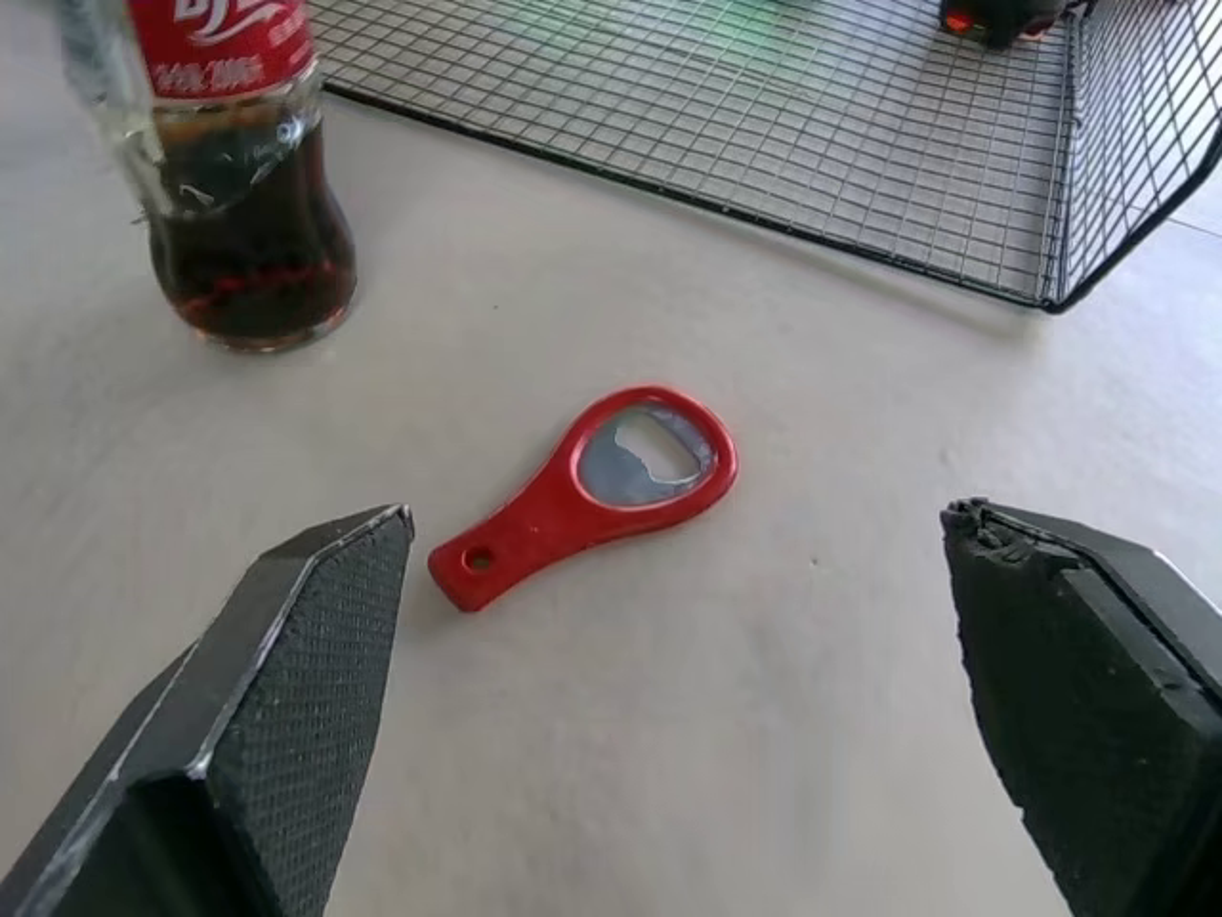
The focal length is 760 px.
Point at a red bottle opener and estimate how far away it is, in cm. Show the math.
Location: (596, 495)
Endpoints: (429, 566), (718, 422)
Apparent span = √((718 - 429)² + (566 - 422)²) = 323 px
Actual span ≈ 8.6 cm
Distance from the camera = focal length × actual span / apparent span = 760 × 8.6 / 323 = 20.2 cm
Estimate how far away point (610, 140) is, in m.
0.297
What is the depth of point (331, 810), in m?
0.072
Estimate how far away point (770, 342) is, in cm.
23.6
